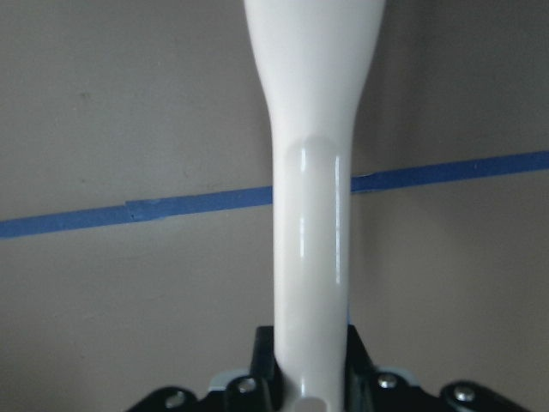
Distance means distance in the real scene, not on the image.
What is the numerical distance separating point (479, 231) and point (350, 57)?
0.446 feet

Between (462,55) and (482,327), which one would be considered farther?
(482,327)

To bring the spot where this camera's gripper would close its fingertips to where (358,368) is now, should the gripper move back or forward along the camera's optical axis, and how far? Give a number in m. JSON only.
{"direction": "back", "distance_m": 0.035}

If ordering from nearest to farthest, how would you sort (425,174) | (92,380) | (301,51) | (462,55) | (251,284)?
(301,51), (462,55), (425,174), (251,284), (92,380)

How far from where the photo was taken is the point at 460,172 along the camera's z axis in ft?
0.639

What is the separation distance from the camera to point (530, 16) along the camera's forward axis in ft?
0.552

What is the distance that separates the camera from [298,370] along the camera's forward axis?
0.409ft

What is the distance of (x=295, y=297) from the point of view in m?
0.124

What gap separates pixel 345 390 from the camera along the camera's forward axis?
5.21 inches

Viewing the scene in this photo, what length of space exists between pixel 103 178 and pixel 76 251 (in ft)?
0.145

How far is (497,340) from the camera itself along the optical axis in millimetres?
238

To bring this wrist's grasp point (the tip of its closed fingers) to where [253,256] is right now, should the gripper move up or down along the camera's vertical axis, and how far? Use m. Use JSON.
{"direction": "up", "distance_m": 0.032}

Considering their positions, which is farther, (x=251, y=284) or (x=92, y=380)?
(x=92, y=380)

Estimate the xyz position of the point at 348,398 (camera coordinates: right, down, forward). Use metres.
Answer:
(0.023, 0.066, 0.134)

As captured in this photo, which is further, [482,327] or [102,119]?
[482,327]

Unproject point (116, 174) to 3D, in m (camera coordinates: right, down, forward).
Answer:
(-0.077, -0.014, 0.188)

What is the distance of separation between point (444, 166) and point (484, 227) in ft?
0.141

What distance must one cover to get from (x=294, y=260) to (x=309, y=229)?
11 millimetres

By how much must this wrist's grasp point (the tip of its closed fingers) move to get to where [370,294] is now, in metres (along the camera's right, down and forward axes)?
(0.040, -0.009, 0.061)

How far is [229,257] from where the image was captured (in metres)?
0.208

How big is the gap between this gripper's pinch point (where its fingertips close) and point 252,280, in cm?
6.2

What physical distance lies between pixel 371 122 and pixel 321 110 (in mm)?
71

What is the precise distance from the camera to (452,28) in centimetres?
16.9

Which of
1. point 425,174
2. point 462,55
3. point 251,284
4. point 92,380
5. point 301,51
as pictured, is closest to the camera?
point 301,51

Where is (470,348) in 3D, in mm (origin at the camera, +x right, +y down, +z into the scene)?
(115, 88, 239)

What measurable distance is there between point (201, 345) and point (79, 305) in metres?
0.070

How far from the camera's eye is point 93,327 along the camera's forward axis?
22.2cm
